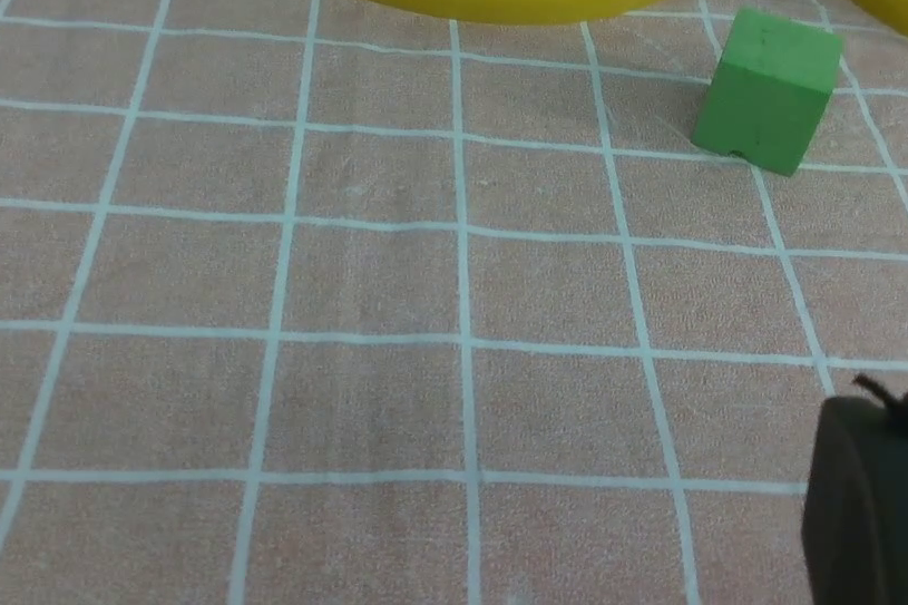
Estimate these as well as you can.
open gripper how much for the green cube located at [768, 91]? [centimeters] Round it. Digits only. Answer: 4
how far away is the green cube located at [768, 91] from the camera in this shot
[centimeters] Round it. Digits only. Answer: 31
